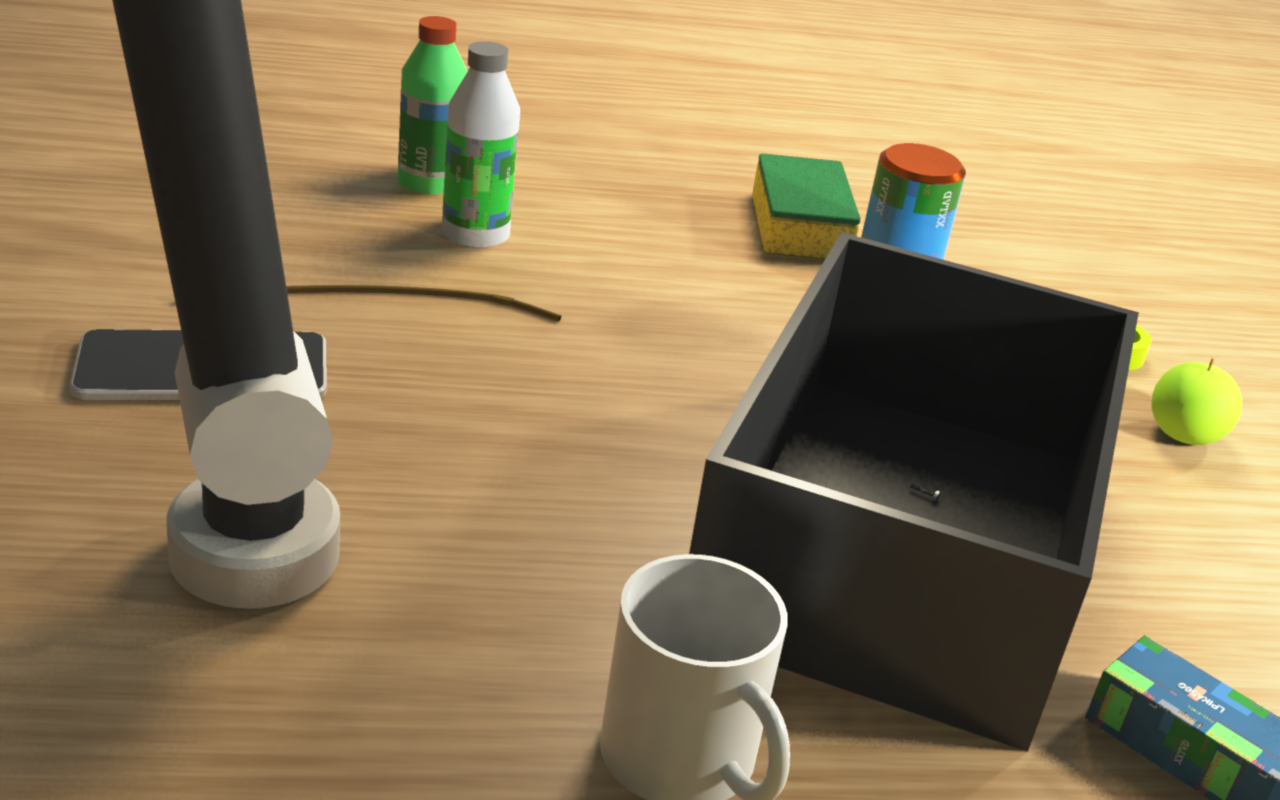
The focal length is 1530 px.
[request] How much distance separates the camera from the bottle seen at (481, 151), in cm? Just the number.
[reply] 116.1
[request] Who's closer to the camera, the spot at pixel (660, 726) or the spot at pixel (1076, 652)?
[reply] spot at pixel (660, 726)
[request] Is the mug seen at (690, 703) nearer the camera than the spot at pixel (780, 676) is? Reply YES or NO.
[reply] YES
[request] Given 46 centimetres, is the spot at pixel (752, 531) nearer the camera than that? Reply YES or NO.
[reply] NO
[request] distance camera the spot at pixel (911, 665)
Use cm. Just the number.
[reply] 81.0
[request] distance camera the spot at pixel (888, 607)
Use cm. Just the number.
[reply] 79.7
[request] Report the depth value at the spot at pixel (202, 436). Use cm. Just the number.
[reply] 76.3
